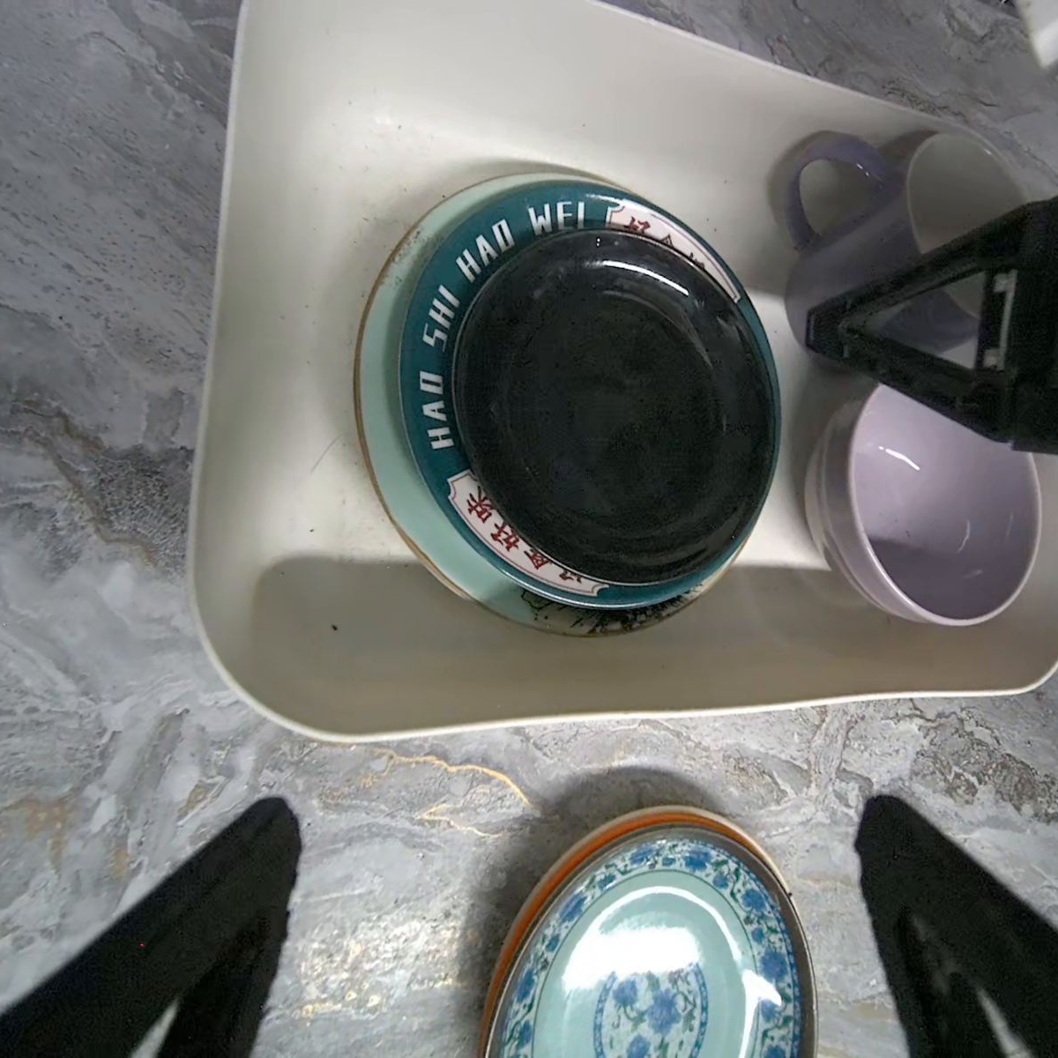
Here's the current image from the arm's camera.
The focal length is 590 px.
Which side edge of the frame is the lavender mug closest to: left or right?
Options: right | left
right
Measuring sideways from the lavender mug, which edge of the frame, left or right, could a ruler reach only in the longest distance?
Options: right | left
left
